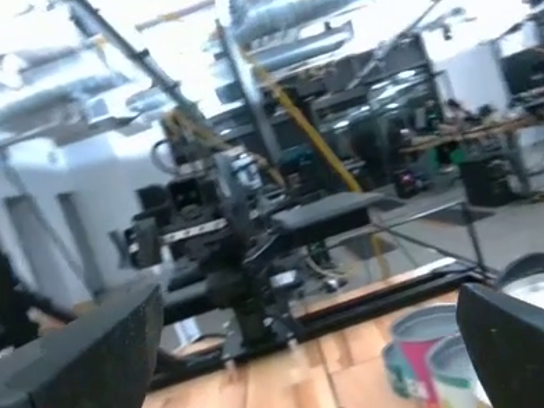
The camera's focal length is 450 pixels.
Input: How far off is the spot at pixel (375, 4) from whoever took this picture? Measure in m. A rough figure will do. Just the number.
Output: 4.98
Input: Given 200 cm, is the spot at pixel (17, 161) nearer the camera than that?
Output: no
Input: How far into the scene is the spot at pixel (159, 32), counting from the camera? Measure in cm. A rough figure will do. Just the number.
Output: 426
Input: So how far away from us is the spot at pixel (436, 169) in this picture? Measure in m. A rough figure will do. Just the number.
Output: 5.04
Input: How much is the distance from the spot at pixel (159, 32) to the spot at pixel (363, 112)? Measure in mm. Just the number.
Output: 2324
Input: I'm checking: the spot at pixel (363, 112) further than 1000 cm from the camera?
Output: no
